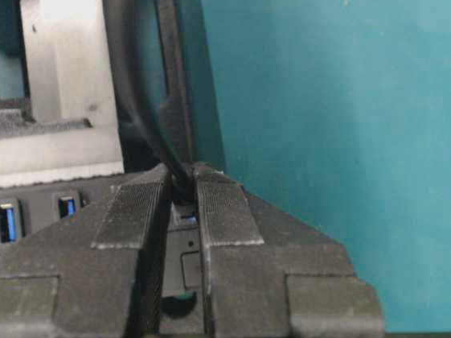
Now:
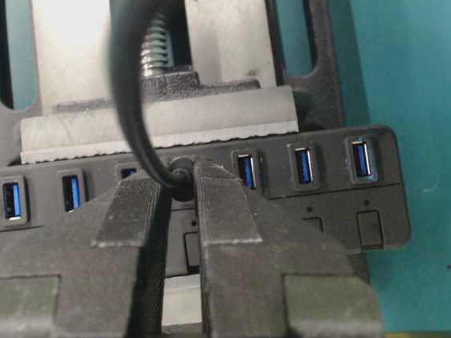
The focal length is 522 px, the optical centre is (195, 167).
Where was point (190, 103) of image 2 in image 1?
[11, 143]
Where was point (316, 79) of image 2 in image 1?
[166, 111]
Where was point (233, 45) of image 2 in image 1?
[73, 78]
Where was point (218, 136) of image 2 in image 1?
[40, 178]
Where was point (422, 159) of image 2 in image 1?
[273, 190]
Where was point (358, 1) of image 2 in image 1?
[213, 32]
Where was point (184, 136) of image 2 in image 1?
[4, 178]
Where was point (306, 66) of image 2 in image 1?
[160, 97]
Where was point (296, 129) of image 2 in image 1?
[121, 171]
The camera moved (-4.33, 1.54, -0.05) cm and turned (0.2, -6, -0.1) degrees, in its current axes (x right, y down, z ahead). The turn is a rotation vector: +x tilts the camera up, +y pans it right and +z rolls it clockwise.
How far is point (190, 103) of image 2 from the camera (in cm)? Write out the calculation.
Match in image 1: (11, 143)
Lens distortion: small
Without the rotation = (11, 143) rotated by (-0.2, 6, 0.1) degrees = (71, 145)
Parallax in x = 71 - 190 = -119 px
Pixels from centre = 71 - 195 = -124 px
Depth = (focal length × move right - pixels from centre × move ahead) / parallax = (522 × (-4.33) - (-124) × (-0.05)) / (-119) = (-2260.26 - 6.2) / (-119) = -2266.46 / (-119) = 19.0 cm
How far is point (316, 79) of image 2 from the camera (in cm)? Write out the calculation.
Match in image 1: (166, 111)
Lens distortion: small
Without the rotation = (166, 111) rotated by (-0.2, 6, 0.1) degrees = (221, 113)
Parallax in x = 221 - 316 = -95 px
Pixels from centre = 221 - 195 = 26 px
Depth = (focal length × move right - pixels from centre × move ahead) / parallax = (522 × (-4.33) - 26 × (-0.05)) / (-95) = (-2260.26 - (-1.3)) / (-95) = -2258.96 / (-95) = 23.8 cm
